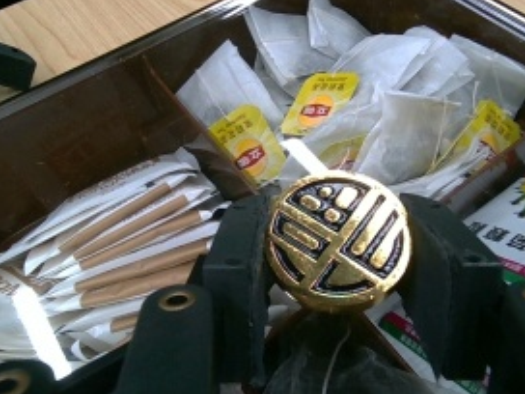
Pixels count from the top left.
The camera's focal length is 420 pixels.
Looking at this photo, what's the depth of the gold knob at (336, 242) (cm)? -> 8.0 cm
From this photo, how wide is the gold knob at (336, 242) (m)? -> 0.028 m
